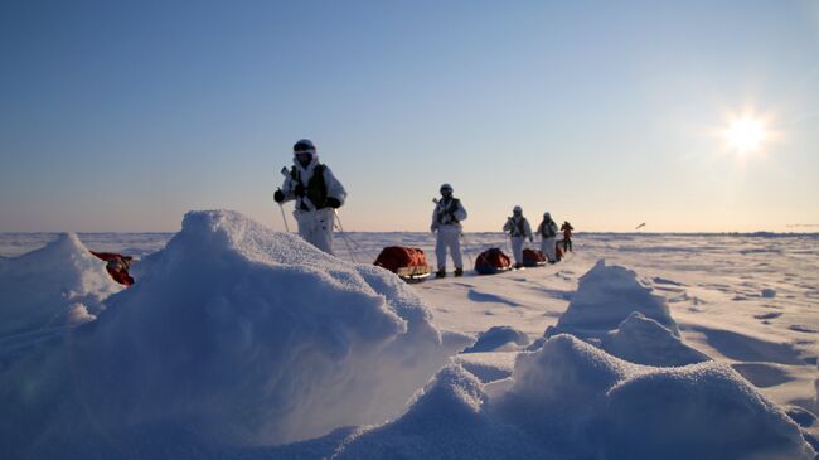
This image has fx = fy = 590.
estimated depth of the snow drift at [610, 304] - 15 ft
